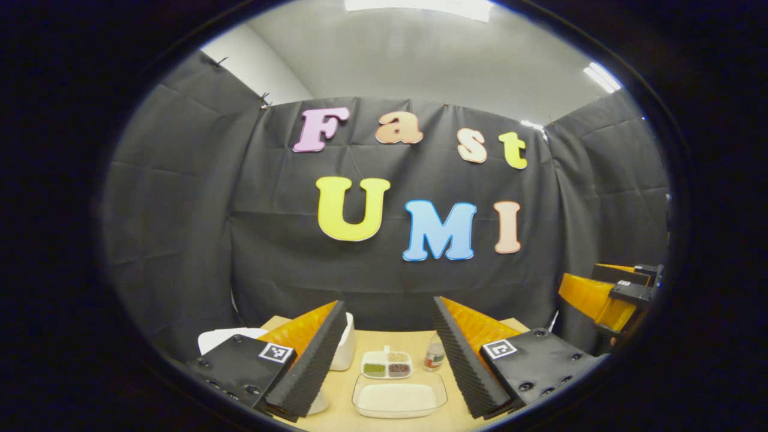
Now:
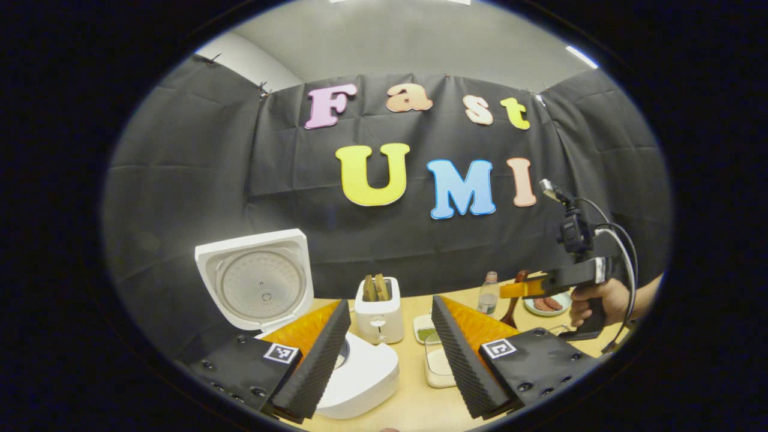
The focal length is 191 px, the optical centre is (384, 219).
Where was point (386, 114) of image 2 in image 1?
[373, 145]
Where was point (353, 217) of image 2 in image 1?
[325, 248]
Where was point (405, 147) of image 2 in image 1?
[386, 184]
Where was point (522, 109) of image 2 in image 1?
[521, 145]
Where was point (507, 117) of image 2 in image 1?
[503, 154]
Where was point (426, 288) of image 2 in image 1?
[386, 325]
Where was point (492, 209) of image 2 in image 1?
[469, 254]
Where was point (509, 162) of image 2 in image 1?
[496, 205]
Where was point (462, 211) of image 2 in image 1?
[436, 255]
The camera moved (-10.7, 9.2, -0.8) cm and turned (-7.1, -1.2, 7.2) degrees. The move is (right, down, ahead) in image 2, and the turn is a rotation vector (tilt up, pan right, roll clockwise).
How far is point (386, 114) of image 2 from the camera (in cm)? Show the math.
In image 1: (373, 145)
Lens distortion: too large to triangulate
Depth ≈ 87.2 cm
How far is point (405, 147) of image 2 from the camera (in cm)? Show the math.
In image 1: (386, 184)
Lens distortion: too large to triangulate
Depth ≈ 88.0 cm
